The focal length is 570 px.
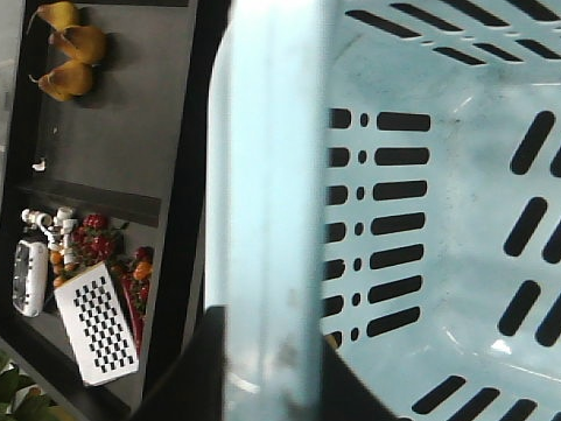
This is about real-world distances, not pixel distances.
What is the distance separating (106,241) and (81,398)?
0.300 m

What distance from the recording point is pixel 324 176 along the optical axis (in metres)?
0.083

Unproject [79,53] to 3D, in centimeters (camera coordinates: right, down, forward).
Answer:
(-40.3, -31.5, 114.7)

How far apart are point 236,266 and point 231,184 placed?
0.039 feet

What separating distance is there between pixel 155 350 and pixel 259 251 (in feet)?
2.894

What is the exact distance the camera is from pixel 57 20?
1226 millimetres

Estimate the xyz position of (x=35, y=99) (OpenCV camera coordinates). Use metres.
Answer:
(-0.584, -0.264, 1.363)

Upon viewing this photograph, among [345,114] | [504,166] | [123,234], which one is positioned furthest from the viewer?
[123,234]

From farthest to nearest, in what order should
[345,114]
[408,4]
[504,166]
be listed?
[504,166], [345,114], [408,4]

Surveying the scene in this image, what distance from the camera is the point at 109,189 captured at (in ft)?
3.765

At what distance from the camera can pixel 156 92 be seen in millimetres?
1042

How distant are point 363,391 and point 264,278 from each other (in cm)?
2.3

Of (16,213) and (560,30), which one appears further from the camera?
(16,213)

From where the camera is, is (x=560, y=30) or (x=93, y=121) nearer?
(x=560, y=30)

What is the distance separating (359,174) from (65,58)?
3.950 ft

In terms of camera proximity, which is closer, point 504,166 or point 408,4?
point 408,4

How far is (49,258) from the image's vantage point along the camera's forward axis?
4.149ft

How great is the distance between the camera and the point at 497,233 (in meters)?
0.293

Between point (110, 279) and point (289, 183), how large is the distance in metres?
1.027

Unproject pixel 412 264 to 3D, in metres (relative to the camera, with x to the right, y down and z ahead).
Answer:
(0.066, 0.027, 0.297)

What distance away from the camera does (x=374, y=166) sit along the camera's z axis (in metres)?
0.271

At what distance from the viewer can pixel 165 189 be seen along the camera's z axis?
0.900m

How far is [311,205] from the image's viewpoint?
3.23 inches
